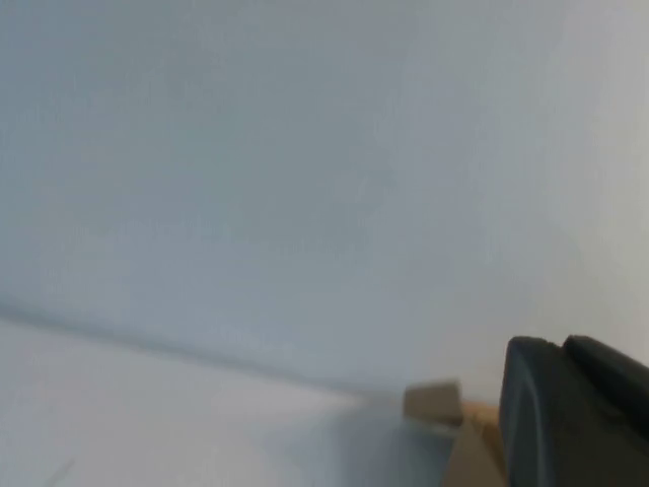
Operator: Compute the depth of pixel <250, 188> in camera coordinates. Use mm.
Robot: 741 mm
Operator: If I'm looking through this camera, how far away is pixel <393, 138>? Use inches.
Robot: 28.1 in
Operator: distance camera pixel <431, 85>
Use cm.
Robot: 68.8 cm
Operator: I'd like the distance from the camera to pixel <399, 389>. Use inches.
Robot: 34.4 in
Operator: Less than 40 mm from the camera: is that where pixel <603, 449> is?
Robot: no
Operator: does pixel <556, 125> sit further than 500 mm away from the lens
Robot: yes
